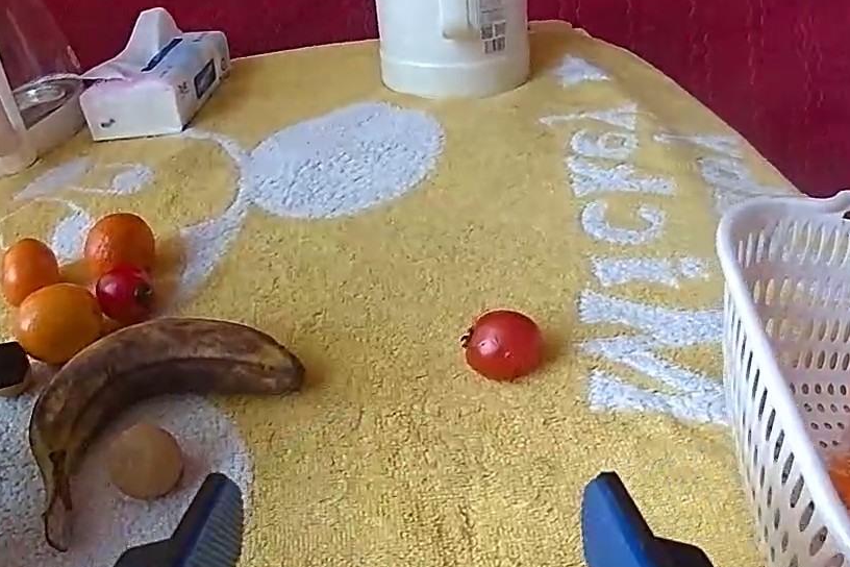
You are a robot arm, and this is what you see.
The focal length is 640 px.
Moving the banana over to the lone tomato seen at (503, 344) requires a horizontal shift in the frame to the right.
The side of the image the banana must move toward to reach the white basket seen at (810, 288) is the right.
